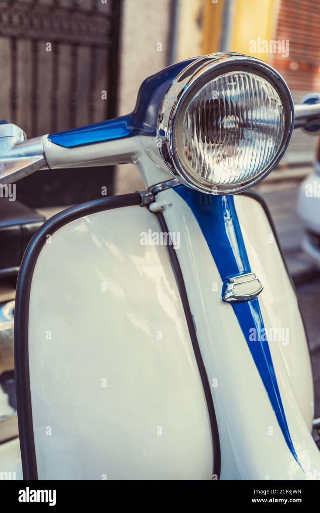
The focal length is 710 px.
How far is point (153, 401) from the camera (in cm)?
87.2
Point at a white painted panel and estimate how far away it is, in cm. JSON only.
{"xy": [113, 356], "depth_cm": 86.8}
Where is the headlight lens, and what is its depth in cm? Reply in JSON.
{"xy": [225, 123], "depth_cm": 80.1}
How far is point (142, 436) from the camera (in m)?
0.865
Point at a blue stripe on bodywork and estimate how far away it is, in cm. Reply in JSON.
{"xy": [234, 265], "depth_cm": 85.7}
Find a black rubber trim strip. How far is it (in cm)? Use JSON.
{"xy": [24, 317], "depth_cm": 84.8}
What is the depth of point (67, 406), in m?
0.851
